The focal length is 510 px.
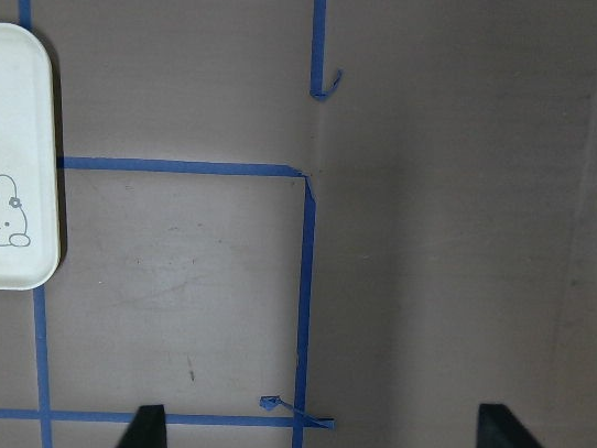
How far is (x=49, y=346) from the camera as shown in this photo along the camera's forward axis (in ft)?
1.525

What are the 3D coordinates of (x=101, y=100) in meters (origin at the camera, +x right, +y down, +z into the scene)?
(-0.165, -0.104, 0.427)

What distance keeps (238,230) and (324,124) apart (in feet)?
0.389

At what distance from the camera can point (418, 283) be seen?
1.530 feet

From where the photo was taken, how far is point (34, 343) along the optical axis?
0.464 meters

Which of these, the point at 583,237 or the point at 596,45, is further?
the point at 583,237

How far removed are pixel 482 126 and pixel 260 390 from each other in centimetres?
31.2

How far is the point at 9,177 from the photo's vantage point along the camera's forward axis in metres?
0.434

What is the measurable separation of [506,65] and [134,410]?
1.491ft

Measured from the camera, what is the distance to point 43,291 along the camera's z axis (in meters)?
0.455

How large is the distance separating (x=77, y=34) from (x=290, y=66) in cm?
17.6

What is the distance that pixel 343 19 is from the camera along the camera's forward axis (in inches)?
16.62

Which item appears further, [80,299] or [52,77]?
[80,299]

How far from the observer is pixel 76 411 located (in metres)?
0.478

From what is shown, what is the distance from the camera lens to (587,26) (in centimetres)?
43.1

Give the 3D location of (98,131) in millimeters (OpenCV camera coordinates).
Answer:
(-170, -79, 431)

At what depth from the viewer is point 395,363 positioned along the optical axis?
1.576 ft

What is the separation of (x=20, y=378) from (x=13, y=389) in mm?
14

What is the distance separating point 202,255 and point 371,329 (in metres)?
0.170

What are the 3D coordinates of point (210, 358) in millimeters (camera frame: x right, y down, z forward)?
(-82, 125, 473)
